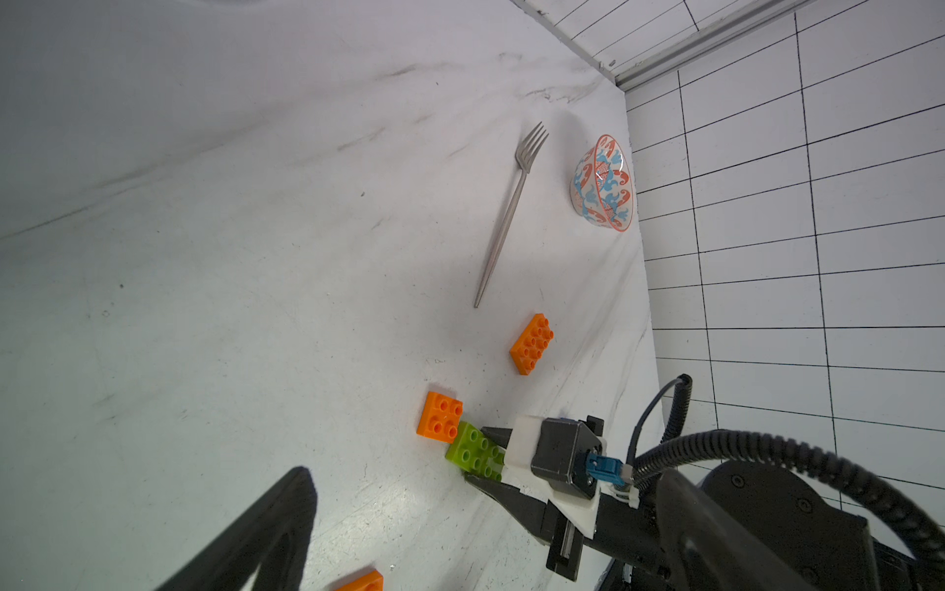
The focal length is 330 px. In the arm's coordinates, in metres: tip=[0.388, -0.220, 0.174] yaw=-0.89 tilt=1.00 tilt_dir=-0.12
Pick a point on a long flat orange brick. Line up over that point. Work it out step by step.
Long flat orange brick: at (532, 344)
Spot straight below the gripper: (294, 417)
Gap right in the image: about 0.221 m
Gap up in the image: about 0.045 m
Image right, in the arm's axes = (cos(yaw), sin(yaw)) = (cos(-0.89), sin(-0.89)) = (0.629, -0.777)
Image up, in the arm's axes = (-sin(yaw), cos(yaw)) = (0.777, 0.629)
Move = gap right * image right + gap up * image up = 0.221 * (0.629, -0.777) + 0.045 * (0.777, 0.629) = (0.174, -0.143) m
Target = tip + move = (0.388, -0.220) + (0.174, -0.143) = (0.562, -0.363) m
Length of the move = sqrt(0.174^2 + (-0.143)^2) = 0.225 m
Lined up before the move (within 0.02 m)? 0.225 >= 0.02, so no
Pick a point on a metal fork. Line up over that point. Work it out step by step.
Metal fork: at (503, 225)
Spot straight below the gripper: (294, 417)
Gap right in the image: about 0.182 m
Gap up in the image: about 0.159 m
Image right, in the arm's axes = (cos(yaw), sin(yaw)) = (cos(-0.89), sin(-0.89)) = (0.629, -0.777)
Image up, in the arm's axes = (-sin(yaw), cos(yaw)) = (0.777, 0.629)
Move = gap right * image right + gap up * image up = 0.182 * (0.629, -0.777) + 0.159 * (0.777, 0.629) = (0.238, -0.041) m
Target = tip + move = (0.388, -0.220) + (0.238, -0.041) = (0.626, -0.261) m
Length of the move = sqrt(0.238^2 + (-0.041)^2) = 0.242 m
Lined up before the move (within 0.02 m)? 0.242 >= 0.02, so no
